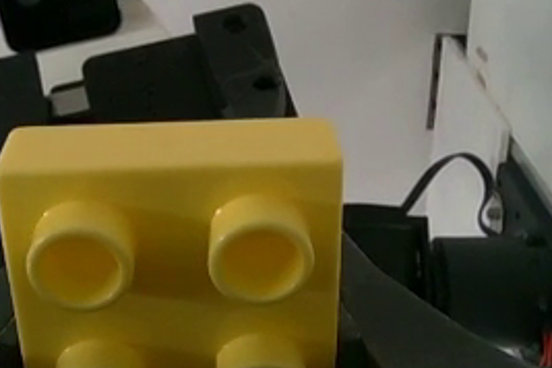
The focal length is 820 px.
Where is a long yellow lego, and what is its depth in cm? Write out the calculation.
Pixel: (172, 251)
Opposite edges: (25, 358), (333, 358)
Span in the image = 333 - 25 = 308 px
Real span ~ 3.1 cm
Depth = focal length * real span / span in the image = 820 * 3.1 / 308 = 8.3 cm
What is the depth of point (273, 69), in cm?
23.6
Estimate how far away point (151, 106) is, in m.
0.252
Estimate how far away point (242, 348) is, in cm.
7.7
